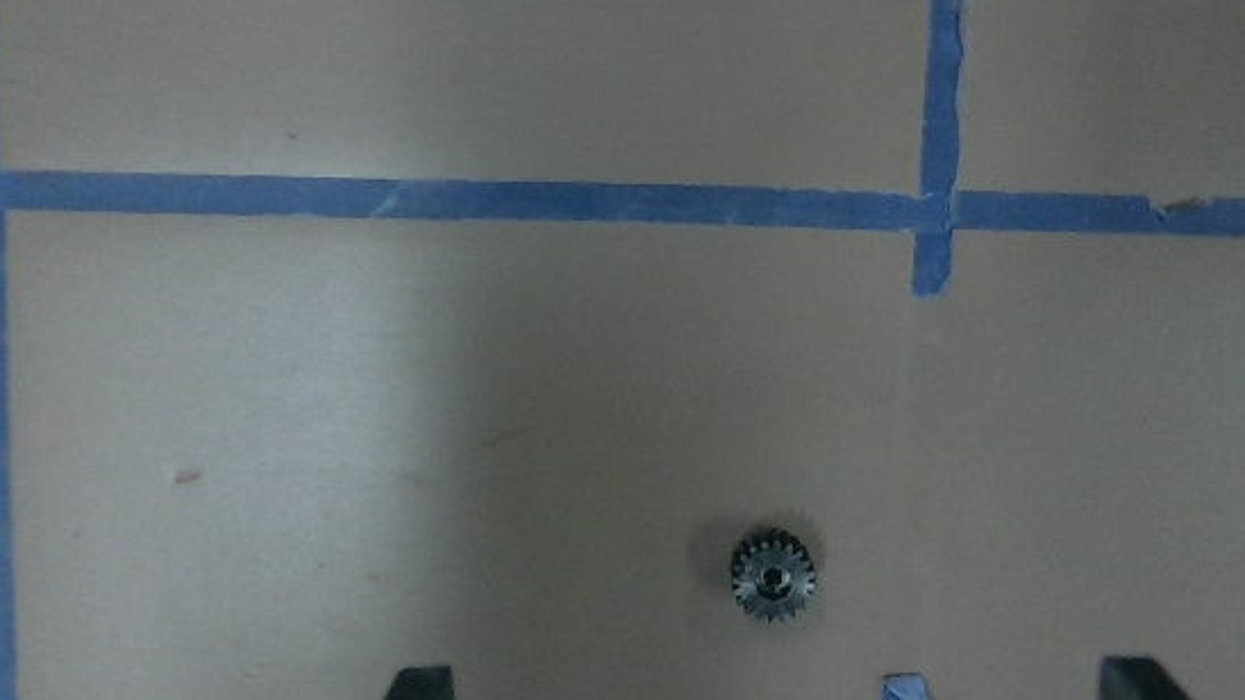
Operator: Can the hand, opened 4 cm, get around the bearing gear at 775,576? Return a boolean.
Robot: True
